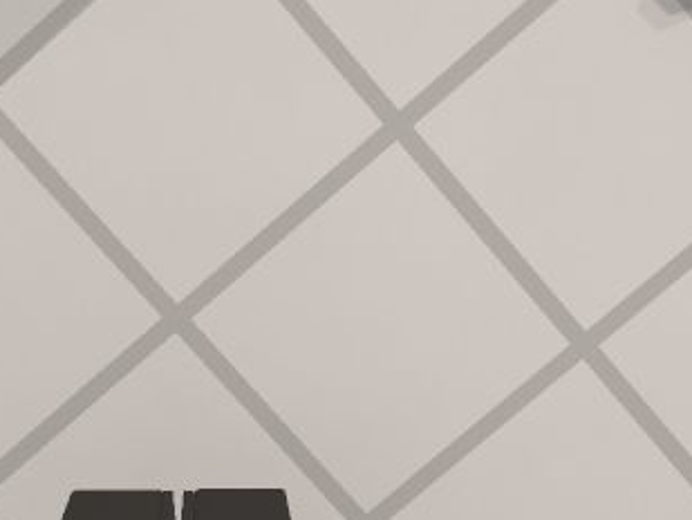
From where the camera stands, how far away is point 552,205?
13.0cm

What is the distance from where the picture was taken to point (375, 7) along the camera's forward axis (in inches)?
4.96

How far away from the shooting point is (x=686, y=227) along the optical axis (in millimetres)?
131

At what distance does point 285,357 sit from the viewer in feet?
0.429

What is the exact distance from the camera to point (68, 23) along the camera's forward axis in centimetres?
12.4

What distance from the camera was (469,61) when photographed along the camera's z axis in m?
0.127

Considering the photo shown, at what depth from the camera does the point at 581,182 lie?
13.0cm

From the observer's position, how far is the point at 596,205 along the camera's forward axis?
5.13 inches

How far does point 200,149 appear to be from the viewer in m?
0.127
